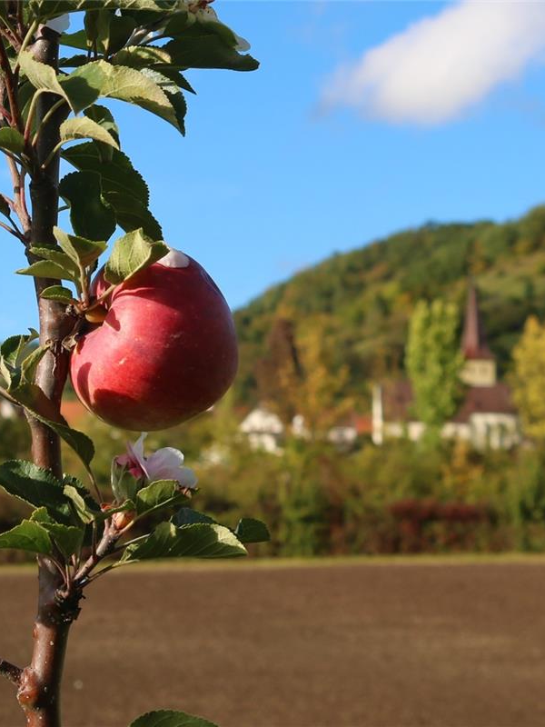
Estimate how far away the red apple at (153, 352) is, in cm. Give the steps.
Edge pixels: (81, 402), (228, 304)
True span ≈ 16.9 cm
Span in the image = √((228 - 81)² + (402 - 304)²) = 177 px
Focal length ≈ 1090 px
Distance from the camera = focal length × true span / span in the image = 1090 × 16.9 / 177 = 104.1 cm
